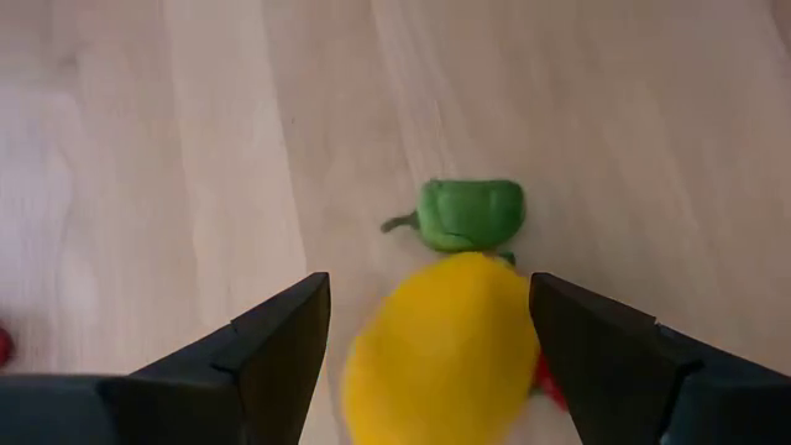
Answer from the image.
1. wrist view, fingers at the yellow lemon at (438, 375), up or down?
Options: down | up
down
